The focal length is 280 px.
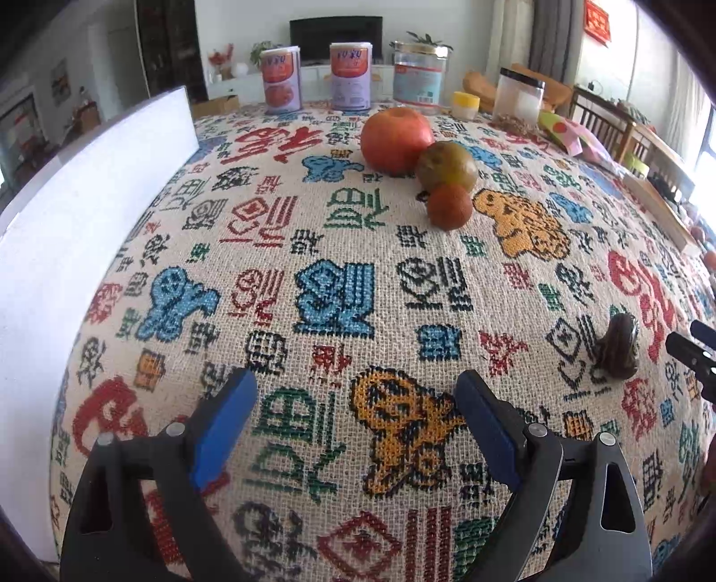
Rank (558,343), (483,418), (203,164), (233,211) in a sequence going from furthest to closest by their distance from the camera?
(203,164) > (233,211) > (558,343) > (483,418)

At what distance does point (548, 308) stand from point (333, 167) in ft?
0.69

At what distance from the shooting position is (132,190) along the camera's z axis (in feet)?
0.60

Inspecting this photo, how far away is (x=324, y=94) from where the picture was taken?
2085 mm

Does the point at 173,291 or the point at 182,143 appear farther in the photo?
the point at 182,143

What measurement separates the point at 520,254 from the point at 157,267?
256 millimetres

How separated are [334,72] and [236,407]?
43.8cm

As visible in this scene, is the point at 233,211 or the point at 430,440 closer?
the point at 430,440

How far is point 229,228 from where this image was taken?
183 millimetres

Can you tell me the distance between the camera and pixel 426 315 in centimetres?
13.8

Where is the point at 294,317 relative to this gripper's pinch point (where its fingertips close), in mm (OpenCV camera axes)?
(-30, -24, 7)

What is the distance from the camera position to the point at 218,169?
9.72 inches

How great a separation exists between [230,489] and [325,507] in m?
0.04

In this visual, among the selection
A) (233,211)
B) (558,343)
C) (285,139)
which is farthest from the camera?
(285,139)

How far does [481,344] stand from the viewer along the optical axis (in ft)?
0.41

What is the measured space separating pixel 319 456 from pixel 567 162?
0.50 metres

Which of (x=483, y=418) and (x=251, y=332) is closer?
(x=483, y=418)

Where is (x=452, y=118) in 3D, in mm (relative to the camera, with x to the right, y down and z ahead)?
(163, -296, 370)

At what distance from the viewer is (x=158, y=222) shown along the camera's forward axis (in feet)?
0.64

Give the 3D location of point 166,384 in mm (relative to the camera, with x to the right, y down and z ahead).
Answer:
(-95, 45, 111)

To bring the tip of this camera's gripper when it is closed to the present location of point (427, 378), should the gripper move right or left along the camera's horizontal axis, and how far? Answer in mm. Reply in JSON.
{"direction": "right", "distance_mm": 33}

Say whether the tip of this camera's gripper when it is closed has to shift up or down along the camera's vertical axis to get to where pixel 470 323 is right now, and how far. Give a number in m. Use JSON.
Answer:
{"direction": "up", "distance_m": 0.021}

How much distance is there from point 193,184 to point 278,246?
156 millimetres

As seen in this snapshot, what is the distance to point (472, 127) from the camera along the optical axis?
345 millimetres

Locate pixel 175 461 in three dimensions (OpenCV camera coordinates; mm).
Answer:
(-48, 44, 53)

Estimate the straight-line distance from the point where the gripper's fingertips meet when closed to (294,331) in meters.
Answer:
0.03

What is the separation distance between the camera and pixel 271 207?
197mm
